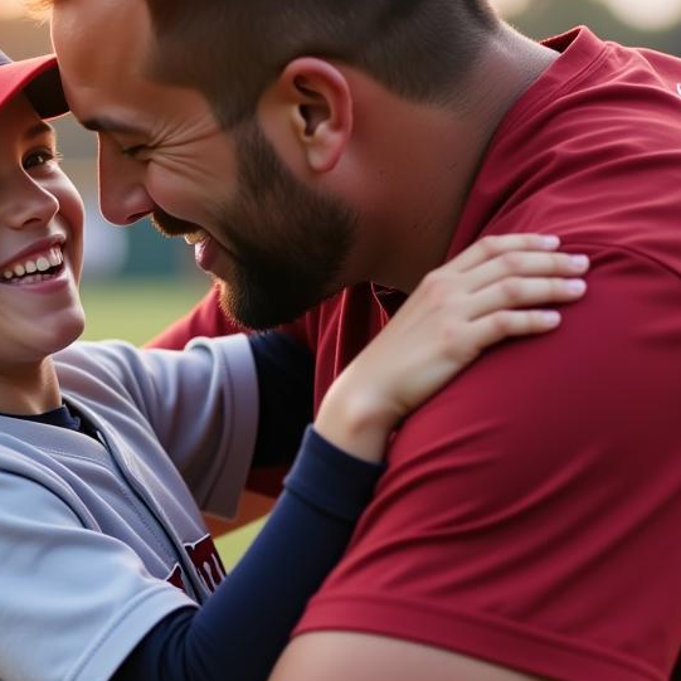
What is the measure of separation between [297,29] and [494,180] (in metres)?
0.31

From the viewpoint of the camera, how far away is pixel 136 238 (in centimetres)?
3368

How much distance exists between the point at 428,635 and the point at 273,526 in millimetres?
302

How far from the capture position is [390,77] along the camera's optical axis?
2153 millimetres

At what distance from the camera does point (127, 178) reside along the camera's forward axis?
227 centimetres

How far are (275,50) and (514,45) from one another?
1.19 ft

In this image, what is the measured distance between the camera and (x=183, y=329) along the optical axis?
3.23 metres

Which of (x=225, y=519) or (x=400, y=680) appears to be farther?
(x=225, y=519)

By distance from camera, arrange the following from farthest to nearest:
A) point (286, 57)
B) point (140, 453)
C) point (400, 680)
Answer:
point (140, 453), point (286, 57), point (400, 680)

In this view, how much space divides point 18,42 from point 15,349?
177 ft

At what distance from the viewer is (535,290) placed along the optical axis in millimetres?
1790

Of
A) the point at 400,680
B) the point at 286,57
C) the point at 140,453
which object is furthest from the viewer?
the point at 140,453

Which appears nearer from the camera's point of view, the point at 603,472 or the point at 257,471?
the point at 603,472

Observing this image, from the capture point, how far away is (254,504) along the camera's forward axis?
317cm

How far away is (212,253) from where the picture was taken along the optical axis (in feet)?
7.56

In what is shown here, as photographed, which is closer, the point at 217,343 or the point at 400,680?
the point at 400,680

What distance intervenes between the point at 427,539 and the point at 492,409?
149 mm

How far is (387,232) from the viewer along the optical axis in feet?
7.32

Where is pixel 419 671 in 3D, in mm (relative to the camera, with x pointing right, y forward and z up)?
(80, 1699, -332)

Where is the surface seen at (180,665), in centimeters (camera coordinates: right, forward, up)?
(-19, 195, -38)

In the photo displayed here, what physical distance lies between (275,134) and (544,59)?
41 centimetres

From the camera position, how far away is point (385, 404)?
187 cm

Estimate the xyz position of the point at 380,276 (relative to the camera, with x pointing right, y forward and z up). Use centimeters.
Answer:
(5, 232, 9)
